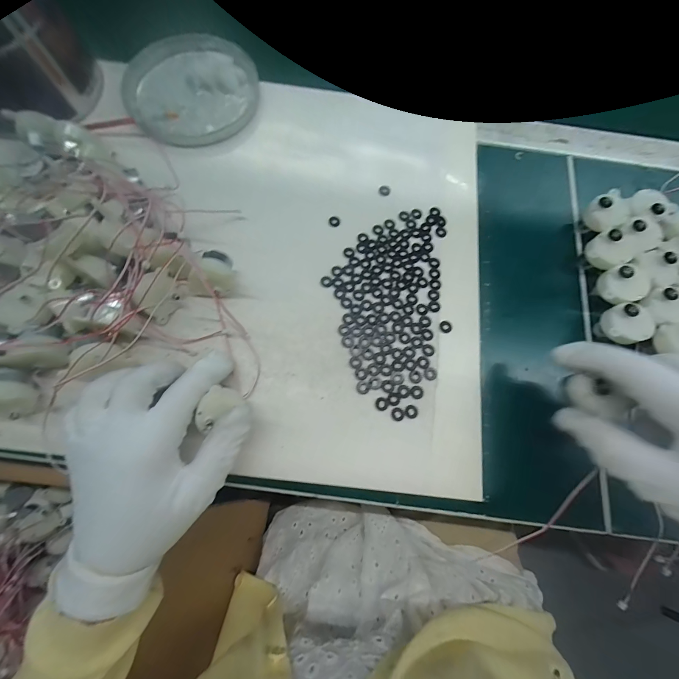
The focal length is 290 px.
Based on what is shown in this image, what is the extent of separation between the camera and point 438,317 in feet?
0.820

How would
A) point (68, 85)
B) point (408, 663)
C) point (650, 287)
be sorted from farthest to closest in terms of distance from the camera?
point (68, 85) > point (650, 287) > point (408, 663)

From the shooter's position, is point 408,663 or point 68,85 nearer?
point 408,663

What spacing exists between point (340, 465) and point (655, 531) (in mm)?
227

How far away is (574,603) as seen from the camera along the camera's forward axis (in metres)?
0.982

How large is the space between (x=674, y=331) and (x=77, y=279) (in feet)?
1.556

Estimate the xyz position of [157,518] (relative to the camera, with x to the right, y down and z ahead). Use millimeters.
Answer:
(-110, 108, 174)

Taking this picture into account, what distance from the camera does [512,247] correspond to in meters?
0.275

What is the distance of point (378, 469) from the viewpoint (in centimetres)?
21.8

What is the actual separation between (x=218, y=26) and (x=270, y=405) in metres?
0.585

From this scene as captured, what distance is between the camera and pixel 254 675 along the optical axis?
0.188 m

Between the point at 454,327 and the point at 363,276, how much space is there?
91mm

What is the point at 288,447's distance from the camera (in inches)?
8.63

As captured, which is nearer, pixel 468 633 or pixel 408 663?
pixel 408 663

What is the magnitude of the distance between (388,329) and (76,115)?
14.14 inches

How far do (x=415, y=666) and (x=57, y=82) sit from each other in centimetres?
53.8

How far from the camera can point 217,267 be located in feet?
0.754

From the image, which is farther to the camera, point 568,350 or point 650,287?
point 650,287

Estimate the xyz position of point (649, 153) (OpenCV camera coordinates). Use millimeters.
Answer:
(324, -195, 303)

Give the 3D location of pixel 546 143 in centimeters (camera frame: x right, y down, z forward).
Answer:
(21.7, -20.6, 30.4)

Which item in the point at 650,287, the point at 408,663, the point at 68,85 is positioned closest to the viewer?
the point at 408,663

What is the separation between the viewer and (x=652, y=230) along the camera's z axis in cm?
25.1

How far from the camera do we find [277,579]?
0.294m
